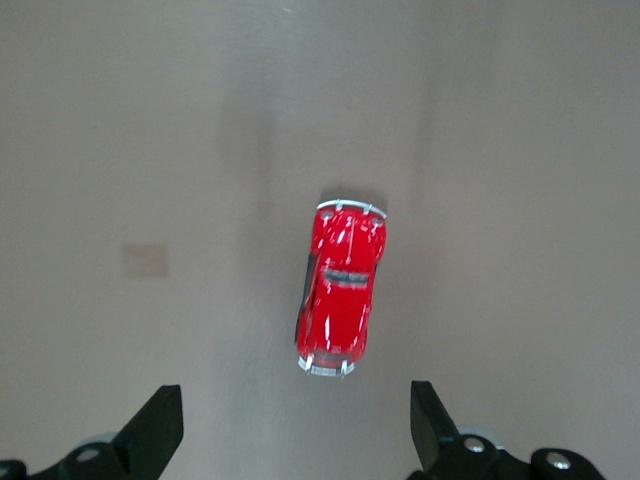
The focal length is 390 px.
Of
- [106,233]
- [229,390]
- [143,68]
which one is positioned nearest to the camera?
[143,68]

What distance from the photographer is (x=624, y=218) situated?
0.261 metres

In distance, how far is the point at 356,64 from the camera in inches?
9.02

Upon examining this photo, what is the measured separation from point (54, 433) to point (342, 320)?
0.226 m

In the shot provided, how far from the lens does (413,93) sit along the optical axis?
0.770ft

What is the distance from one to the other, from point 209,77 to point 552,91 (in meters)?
0.210

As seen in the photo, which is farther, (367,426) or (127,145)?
(367,426)

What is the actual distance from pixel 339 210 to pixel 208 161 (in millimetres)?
86

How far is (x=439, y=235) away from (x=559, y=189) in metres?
0.085

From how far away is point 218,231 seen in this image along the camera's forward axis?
0.248 m

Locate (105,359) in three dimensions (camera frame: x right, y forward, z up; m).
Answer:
(-0.149, 0.264, -0.079)

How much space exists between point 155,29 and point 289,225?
0.136 metres

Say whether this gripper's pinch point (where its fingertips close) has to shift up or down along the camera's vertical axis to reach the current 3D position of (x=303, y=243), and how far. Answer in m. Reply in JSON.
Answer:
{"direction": "up", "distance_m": 0.063}

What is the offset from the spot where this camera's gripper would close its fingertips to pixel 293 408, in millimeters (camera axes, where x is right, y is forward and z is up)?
(-11, 116, -57)

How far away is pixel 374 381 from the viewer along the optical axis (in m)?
0.279

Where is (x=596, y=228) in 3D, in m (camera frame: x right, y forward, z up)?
(0.186, 0.262, 0.011)

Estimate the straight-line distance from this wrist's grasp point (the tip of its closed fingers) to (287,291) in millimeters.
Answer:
101

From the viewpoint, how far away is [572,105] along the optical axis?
24.2cm

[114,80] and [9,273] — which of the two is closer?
[114,80]

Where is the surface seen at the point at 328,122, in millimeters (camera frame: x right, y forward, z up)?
(3, 236, 74)

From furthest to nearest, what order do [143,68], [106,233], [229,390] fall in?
[229,390], [106,233], [143,68]

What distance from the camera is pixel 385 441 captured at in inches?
11.47

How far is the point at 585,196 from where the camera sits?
0.256 m

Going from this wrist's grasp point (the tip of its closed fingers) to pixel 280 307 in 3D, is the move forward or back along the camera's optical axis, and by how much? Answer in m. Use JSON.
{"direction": "forward", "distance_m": 0.098}

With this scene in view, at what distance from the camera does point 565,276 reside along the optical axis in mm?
268

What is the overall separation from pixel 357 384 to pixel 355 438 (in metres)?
0.046

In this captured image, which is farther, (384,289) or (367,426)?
(367,426)
